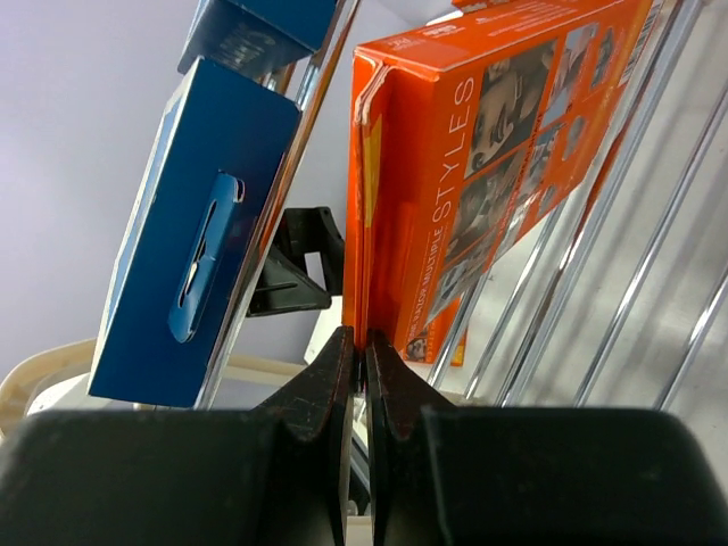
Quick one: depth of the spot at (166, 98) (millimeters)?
736 mm
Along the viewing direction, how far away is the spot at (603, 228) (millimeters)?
430 mm
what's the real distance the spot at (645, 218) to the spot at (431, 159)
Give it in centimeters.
37.7 cm
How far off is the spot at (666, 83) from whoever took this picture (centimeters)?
41.0 cm
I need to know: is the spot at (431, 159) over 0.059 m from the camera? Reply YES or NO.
YES
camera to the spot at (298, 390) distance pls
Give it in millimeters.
88 mm
